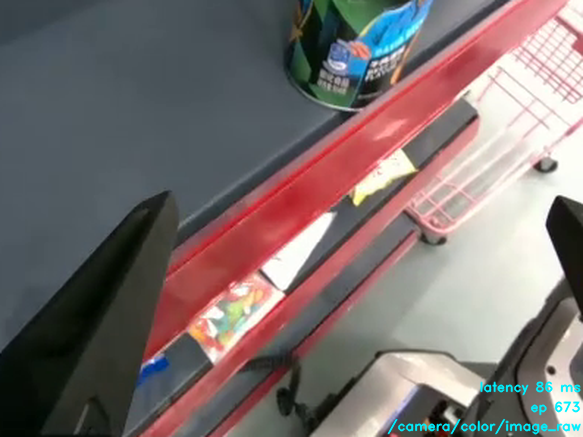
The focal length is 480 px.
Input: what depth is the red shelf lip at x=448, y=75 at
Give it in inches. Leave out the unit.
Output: 12.7
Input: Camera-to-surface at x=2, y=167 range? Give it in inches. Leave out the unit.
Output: 9.0
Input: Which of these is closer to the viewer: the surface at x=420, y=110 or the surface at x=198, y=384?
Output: surface at x=420, y=110
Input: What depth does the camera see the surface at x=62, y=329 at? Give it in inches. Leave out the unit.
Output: 3.5
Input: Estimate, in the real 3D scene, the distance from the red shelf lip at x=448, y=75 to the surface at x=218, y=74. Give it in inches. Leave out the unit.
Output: 6.1
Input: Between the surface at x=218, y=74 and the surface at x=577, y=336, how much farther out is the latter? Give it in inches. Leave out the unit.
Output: 4.1
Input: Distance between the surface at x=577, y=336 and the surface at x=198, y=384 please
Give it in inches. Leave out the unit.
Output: 16.3
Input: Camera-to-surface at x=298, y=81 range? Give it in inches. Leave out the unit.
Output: 10.7
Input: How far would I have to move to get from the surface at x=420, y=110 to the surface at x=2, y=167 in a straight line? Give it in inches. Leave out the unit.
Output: 9.4
